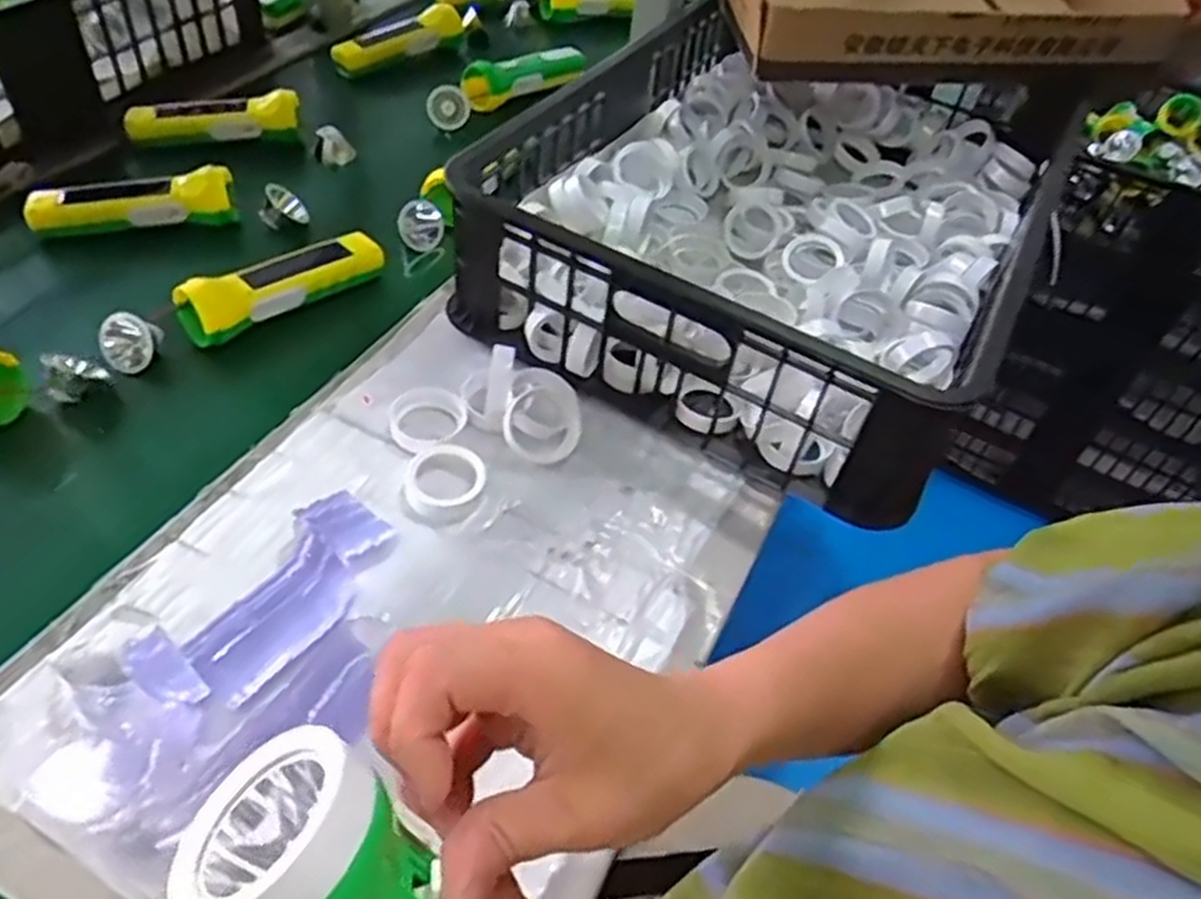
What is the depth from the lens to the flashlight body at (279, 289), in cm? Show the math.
Opposite edges: (178, 319), (385, 260)
Actual size across the view ≈ 17.5 cm
Apparent size = √((385 − 178)² + (319 − 260)²) = 215 px
Focal length ≈ 850 px
Distance from the camera = focal length × actual size / apparent size = 850 × 17.5 / 215 = 69.2 cm
